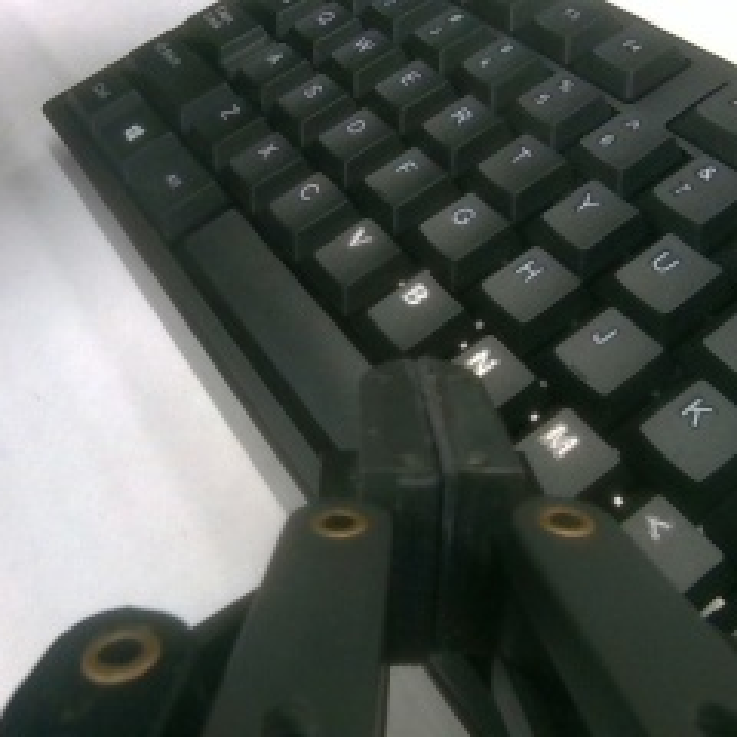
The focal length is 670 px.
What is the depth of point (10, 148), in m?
0.20
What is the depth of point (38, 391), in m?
0.15
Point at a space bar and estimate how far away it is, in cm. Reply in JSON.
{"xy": [308, 360], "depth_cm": 12.4}
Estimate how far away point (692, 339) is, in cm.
11.2
